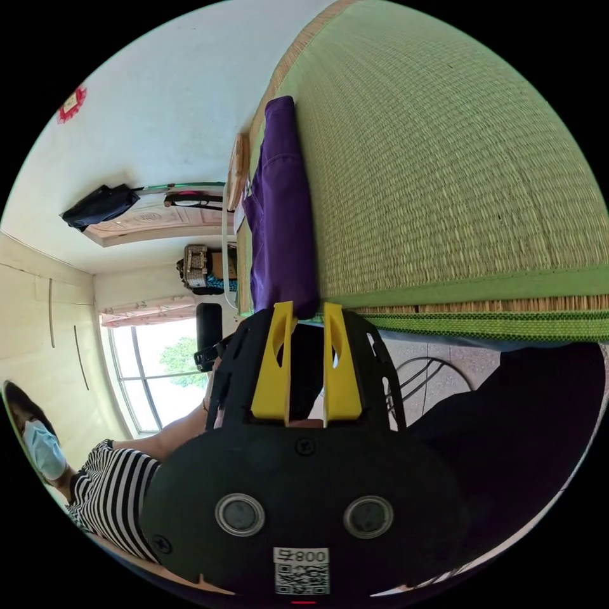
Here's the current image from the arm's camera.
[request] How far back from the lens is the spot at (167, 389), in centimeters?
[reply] 302.4 centimeters
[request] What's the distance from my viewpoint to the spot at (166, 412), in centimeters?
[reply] 297.3 centimeters
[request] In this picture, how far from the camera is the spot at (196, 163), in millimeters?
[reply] 913 millimeters
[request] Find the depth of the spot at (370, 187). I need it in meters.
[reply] 0.173 meters
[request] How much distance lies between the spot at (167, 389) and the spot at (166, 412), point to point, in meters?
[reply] 0.630 meters
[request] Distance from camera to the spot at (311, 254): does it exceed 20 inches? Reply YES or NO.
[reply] NO
